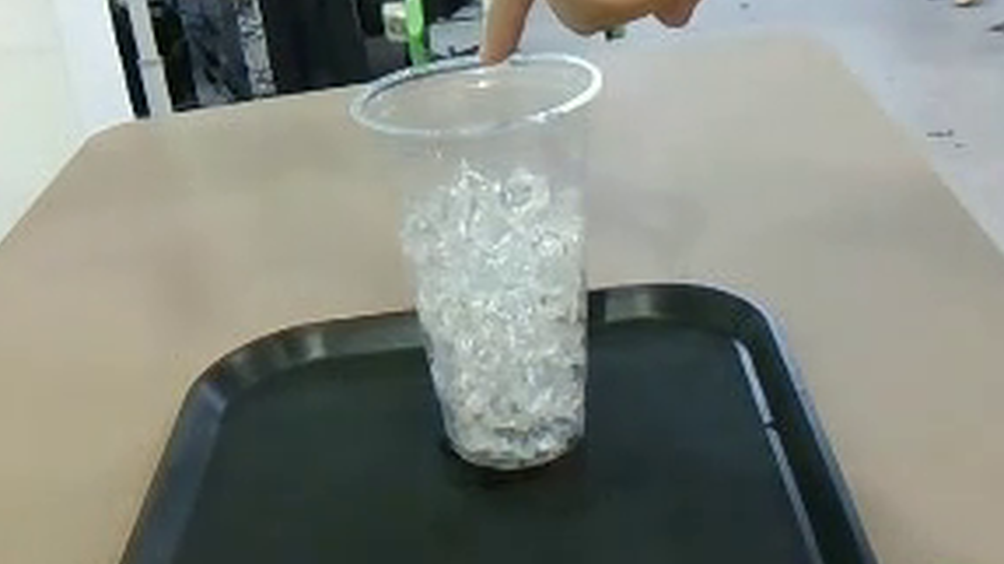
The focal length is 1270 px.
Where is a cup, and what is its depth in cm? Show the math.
Position in the image: (505, 257)
Opposite edges: (475, 61), (475, 464)
Apparent size = 464 - 61 = 403 px
Physical size ~ 15.0 cm
Distance from the camera = focal length * physical size / apparent size = 1270 * 15.0 / 403 = 47.3 cm
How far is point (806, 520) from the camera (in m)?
0.41
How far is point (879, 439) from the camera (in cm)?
44.7
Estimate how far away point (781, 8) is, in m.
4.38
